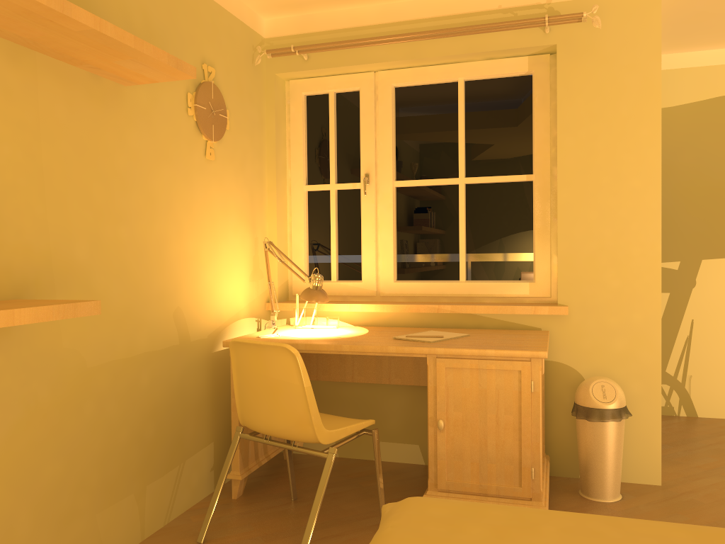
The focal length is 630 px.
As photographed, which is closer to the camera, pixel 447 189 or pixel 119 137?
pixel 119 137

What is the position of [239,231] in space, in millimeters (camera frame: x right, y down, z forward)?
(-623, -206, 3183)

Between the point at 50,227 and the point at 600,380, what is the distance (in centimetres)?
228

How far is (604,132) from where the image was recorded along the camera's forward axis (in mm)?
2971

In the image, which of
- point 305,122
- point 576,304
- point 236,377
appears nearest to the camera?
point 236,377

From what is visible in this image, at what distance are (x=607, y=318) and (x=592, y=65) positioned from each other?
1202mm

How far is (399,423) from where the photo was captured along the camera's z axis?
331 cm

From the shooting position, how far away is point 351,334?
9.75ft

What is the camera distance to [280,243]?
3.53m

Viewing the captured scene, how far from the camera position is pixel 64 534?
6.71 feet

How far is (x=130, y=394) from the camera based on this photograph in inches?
93.0

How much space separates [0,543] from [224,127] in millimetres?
1929

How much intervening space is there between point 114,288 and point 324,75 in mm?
1818

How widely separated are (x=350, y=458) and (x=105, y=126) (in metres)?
2.09

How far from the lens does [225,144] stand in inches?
120

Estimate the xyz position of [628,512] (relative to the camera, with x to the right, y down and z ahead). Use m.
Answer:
(1.12, 1.01, 2.64)

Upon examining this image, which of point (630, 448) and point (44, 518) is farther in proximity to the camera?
point (630, 448)

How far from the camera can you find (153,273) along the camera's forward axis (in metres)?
2.50

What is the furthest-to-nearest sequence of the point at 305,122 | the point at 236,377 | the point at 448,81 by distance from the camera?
1. the point at 305,122
2. the point at 448,81
3. the point at 236,377

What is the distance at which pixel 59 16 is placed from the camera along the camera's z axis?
166cm

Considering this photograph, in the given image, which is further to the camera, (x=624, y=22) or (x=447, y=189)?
(x=447, y=189)

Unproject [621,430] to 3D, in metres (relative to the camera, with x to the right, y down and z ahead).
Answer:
(1.13, 0.69, 2.75)

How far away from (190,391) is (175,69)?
4.47 ft
